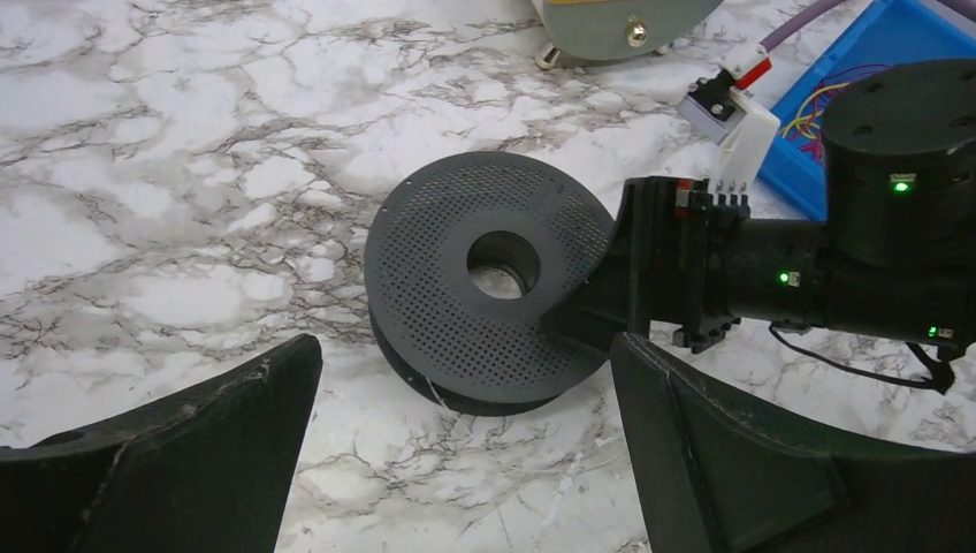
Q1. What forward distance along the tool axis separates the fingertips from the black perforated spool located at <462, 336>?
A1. Still 105 millimeters.

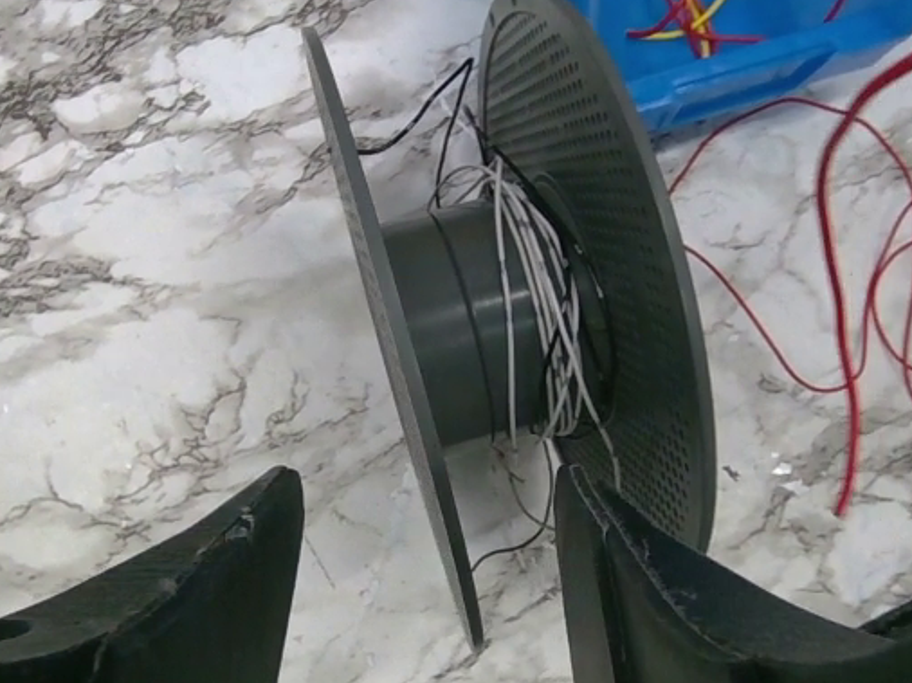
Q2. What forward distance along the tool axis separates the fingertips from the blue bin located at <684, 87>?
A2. Still 221 millimeters.

